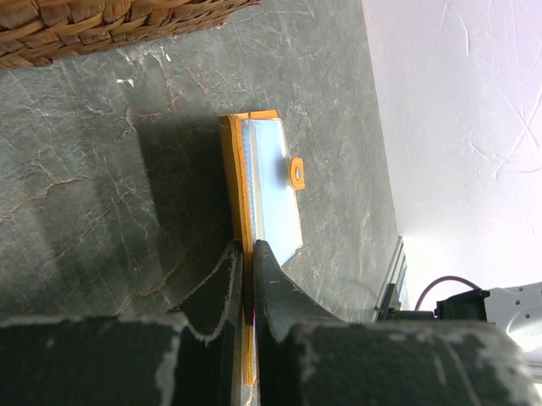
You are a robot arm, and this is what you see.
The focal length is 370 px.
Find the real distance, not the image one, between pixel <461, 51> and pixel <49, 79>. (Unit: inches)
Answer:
Roughly 28.9in in a straight line.
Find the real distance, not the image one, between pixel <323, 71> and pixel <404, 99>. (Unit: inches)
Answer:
Roughly 15.1in in a straight line.
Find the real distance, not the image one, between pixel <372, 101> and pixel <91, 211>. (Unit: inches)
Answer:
Roughly 24.1in in a straight line.
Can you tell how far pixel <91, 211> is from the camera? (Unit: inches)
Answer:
5.0in.
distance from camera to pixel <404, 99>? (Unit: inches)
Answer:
Pixel <404, 99> sits about 28.7in away.
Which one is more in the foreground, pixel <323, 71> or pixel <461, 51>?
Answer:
Should be pixel <323, 71>.
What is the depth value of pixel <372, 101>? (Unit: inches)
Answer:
26.0in.
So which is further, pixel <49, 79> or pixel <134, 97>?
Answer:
That would be pixel <134, 97>.
